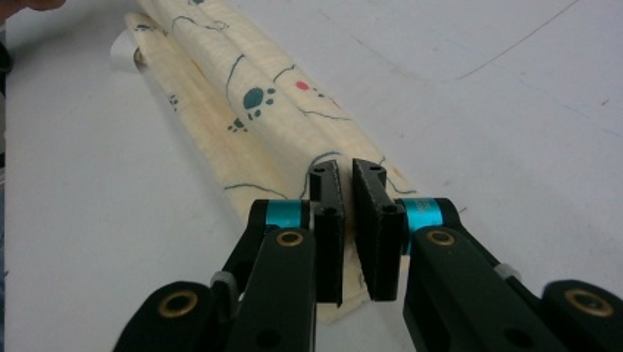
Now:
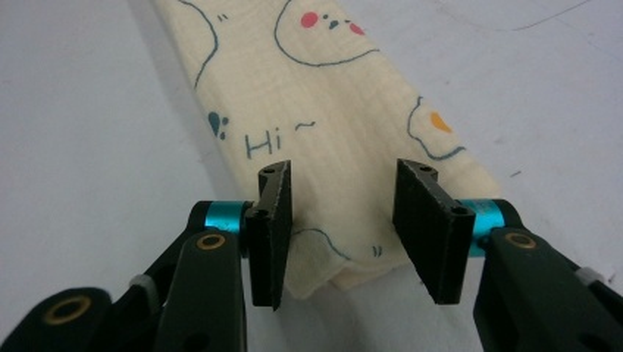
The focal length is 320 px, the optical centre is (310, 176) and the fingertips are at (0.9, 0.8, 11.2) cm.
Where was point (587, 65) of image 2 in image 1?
[520, 103]
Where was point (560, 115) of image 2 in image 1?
[499, 151]
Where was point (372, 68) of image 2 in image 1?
[343, 130]
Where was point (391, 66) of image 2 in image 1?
[357, 130]
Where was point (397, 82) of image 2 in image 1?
[362, 142]
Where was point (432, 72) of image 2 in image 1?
[389, 129]
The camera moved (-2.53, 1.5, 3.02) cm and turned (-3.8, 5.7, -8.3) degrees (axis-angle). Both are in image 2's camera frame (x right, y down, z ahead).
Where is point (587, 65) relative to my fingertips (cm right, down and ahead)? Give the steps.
Same point in image 1: (520, 103)
Lens distortion: small
Without the rotation = (520, 103) rotated by (3.8, -5.7, 8.3) degrees = (489, 113)
Disparity in x = 489 - 587 = -98 px
Pixels from centre = 489 - 310 = 179 px
Depth = (focal length * move right - pixels from centre * move ahead) / disparity = (320 * (-2.53) - 179 * 3.02) / (-98) = (-809.6 - 540.58) / (-98) = -1350.18 / (-98) = 13.8 cm
Right of the camera: about 12.1 cm
Down from the camera: about -4.9 cm
Offset = (right, down, depth) - fingertips = (12.1, -4.9, 13.8) - (0.9, 0.8, 11.2) = (11.2, -5.7, 2.6) cm
Is that point where the fingertips would close? no
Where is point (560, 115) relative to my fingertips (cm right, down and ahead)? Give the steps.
Same point in image 1: (499, 151)
Lens distortion: small
Without the rotation = (499, 151) rotated by (3.8, -5.7, 8.3) degrees = (462, 156)
Disparity in x = 462 - 560 = -98 px
Pixels from centre = 462 - 310 = 152 px
Depth = (focal length * move right - pixels from centre * move ahead) / disparity = (320 * (-2.53) - 152 * 3.02) / (-98) = (-809.6 - 459.04) / (-98) = -1268.64 / (-98) = 12.9 cm
Right of the camera = (x - centre x) * depth / focal length = (560 - 310) * 12.9 / 320 = 10.1 cm
Down from the camera = (y - centre y) * depth / focal length = (115 - 176) * 12.9 / 320 = -2.5 cm
Offset = (right, down, depth) - fingertips = (10.1, -2.5, 12.9) - (0.9, 0.8, 11.2) = (9.2, -3.3, 1.7) cm
Is that point where the fingertips would close? no
